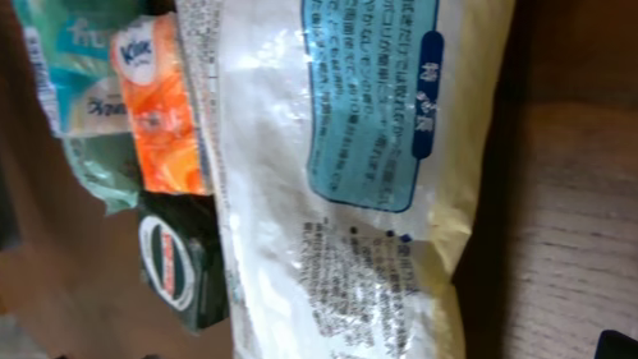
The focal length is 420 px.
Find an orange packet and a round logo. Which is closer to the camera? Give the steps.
Orange packet: at (147, 63), depth: about 17.1 cm
Round logo: at (166, 261), depth: about 23.0 cm
Comparison: 17.1 < 23.0
Closer: orange packet
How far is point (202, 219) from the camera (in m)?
0.21
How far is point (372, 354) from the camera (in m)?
0.12
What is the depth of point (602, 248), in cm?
11.1
